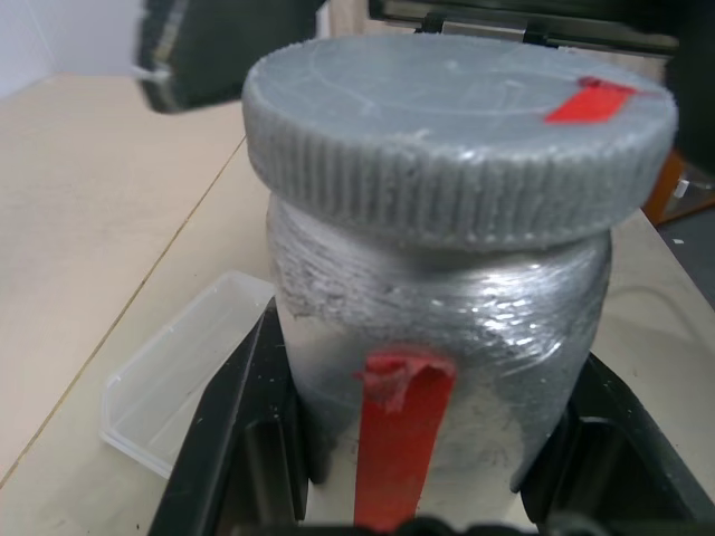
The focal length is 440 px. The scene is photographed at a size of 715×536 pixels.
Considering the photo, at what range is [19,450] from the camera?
0.733 feet

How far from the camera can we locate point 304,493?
68 mm

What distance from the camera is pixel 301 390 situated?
2.47 inches

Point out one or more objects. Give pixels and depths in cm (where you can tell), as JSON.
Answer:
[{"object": "jar", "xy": [436, 312], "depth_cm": 5.2}, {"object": "grey ribbed lid", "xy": [457, 123]}]

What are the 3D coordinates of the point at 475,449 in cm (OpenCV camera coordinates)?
(1.6, 2.4, 5.9)

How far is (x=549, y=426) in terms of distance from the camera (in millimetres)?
61

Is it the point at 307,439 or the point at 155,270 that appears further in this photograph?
the point at 155,270

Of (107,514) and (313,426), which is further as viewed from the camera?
(107,514)

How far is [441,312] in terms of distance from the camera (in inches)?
2.04

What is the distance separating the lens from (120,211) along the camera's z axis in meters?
0.39

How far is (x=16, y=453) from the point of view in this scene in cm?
22.3

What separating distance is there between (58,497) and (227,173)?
0.30 meters

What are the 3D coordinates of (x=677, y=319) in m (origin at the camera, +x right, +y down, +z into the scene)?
(0.202, 0.032, 0.274)

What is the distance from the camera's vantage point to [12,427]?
233 mm

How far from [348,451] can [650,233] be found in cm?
36.6

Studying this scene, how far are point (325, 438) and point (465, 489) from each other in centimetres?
2.2

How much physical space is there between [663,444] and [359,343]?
0.04m
